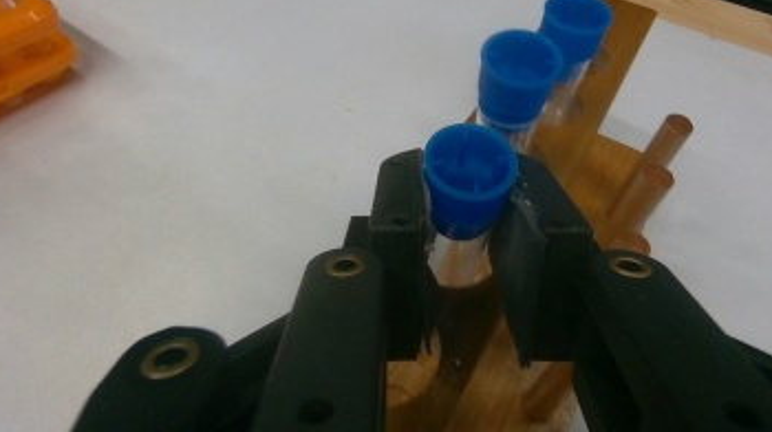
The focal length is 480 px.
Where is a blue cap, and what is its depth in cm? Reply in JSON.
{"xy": [468, 153], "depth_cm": 8.3}
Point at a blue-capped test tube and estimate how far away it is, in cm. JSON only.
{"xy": [576, 16], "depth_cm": 11.8}
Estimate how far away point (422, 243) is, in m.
0.07
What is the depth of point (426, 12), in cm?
33.2
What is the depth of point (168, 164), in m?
0.24
